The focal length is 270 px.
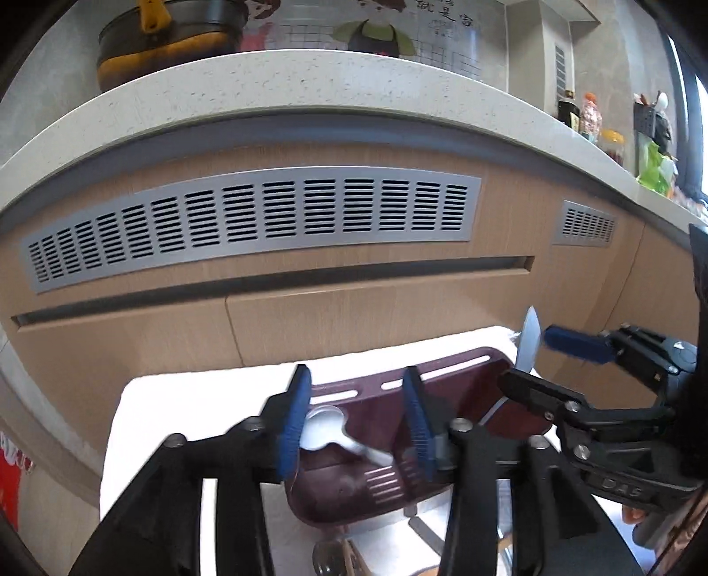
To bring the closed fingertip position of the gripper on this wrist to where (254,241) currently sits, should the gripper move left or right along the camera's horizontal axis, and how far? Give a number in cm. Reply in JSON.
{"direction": "left", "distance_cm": 9.4}

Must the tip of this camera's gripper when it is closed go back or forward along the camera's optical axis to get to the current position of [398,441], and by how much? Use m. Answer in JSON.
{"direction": "forward", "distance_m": 0.073}

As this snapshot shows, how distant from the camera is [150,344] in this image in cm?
26.3

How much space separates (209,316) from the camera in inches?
10.65

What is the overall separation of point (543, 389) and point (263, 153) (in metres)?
0.261

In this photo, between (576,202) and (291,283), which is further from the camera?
(576,202)

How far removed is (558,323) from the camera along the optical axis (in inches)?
19.48

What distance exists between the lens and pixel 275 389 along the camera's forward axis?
0.942ft

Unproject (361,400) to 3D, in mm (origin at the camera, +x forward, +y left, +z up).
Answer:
(169, -5, -66)

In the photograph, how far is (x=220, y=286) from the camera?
268 millimetres

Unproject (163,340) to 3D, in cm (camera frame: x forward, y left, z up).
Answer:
(26.7, 23.0, -5.0)

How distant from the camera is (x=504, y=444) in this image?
0.067 m

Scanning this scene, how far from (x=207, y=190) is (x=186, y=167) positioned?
0.031 m

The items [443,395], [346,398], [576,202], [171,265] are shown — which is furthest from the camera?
[576,202]

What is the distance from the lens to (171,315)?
0.256m

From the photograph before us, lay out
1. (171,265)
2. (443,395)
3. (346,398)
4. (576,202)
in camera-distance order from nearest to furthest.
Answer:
(346,398)
(443,395)
(171,265)
(576,202)

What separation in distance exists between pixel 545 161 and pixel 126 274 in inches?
20.90

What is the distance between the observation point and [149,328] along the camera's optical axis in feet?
0.833

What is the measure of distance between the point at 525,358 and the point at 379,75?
0.776ft

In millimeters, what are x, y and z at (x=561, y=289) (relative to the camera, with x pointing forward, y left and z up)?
(429, -414, 19)

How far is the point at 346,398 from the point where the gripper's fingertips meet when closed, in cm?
4.8

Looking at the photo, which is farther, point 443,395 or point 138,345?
point 138,345

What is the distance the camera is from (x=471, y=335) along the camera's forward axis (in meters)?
0.381

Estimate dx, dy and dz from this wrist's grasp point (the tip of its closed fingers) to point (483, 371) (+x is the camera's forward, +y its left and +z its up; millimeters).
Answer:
(67, -105, -24)

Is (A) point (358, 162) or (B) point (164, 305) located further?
(B) point (164, 305)

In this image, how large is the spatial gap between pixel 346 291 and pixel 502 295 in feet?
0.817

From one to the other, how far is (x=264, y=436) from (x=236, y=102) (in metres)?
0.215
